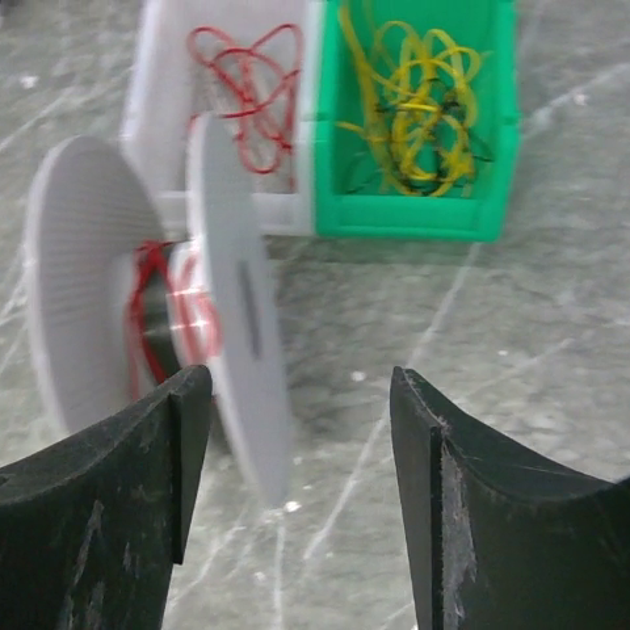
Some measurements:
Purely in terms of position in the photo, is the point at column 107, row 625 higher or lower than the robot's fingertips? The point at column 107, row 625 is lower in the photo.
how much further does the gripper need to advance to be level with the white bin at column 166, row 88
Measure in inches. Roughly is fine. 11 in ahead.
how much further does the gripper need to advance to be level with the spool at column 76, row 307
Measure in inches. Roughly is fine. 3 in ahead.
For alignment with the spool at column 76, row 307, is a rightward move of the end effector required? nope
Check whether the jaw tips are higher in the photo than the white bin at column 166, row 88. Nope.
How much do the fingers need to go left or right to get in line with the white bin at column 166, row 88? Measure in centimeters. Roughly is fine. Around 10 cm to the left.
